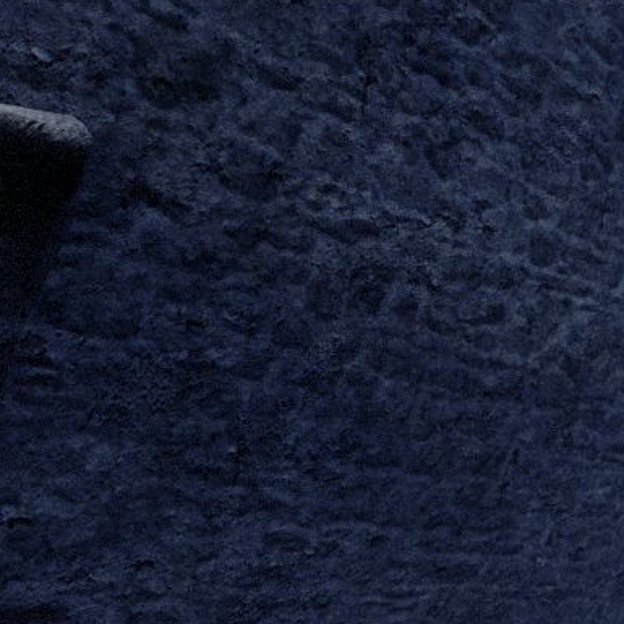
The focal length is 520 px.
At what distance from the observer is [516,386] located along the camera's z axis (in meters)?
3.37

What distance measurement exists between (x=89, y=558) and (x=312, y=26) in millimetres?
2543

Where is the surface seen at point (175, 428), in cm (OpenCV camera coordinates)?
(-63, 52, 237)

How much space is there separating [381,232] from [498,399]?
4.61 ft

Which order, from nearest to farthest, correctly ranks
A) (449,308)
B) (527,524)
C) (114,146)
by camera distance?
(114,146) → (449,308) → (527,524)

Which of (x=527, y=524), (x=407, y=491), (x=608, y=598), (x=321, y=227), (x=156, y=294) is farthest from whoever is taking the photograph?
(x=608, y=598)

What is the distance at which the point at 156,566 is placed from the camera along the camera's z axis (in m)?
2.50

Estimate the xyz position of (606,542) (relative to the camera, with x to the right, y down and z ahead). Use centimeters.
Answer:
(220, 171, 426)

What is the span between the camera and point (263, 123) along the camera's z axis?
7.18 feet

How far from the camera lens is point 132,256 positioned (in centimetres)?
209

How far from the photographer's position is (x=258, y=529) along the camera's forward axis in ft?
8.94

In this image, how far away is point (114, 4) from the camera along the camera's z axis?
5.92 ft

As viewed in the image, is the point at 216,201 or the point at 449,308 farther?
the point at 449,308

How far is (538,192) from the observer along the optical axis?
3.05m

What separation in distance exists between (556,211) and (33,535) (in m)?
3.19

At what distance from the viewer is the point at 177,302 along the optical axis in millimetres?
2229

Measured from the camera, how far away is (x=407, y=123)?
2.53 m

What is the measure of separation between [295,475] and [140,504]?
78 centimetres

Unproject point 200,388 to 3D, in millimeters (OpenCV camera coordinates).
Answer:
(-520, 341, 2381)

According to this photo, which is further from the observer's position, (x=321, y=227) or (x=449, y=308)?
(x=449, y=308)

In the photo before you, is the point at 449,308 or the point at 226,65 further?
the point at 449,308

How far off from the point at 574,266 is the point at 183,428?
255 centimetres

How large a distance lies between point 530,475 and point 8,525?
3.09 metres
